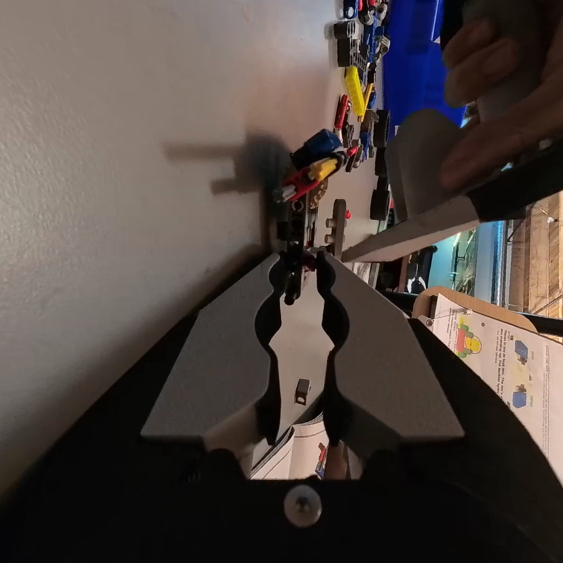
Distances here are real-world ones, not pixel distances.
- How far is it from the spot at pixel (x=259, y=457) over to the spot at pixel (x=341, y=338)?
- That's roughly 12.2 cm.
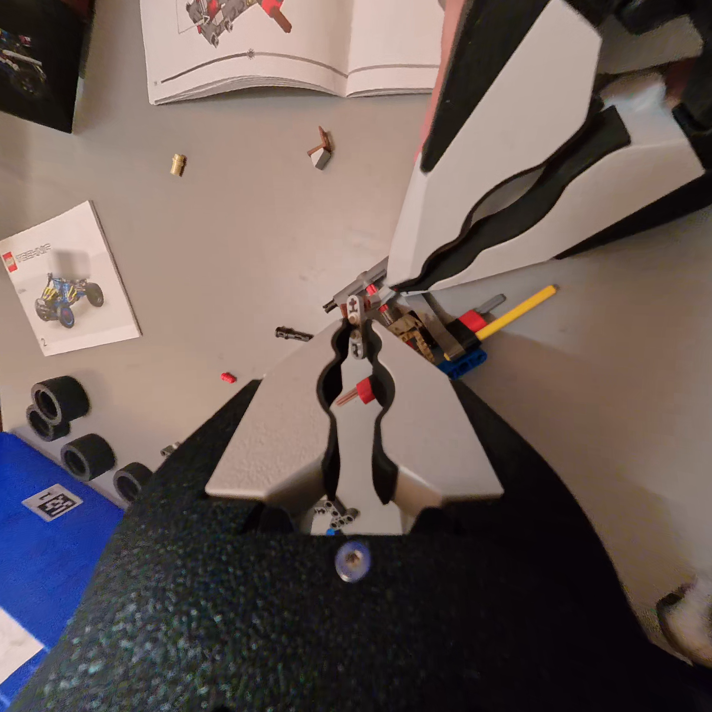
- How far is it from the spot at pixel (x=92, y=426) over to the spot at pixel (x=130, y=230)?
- That's roughly 21.0 cm.
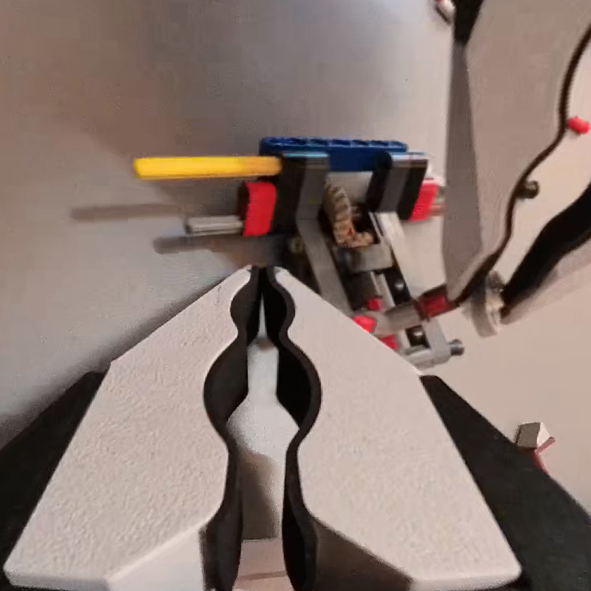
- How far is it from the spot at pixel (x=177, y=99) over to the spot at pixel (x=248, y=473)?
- That's roughly 11.1 cm.
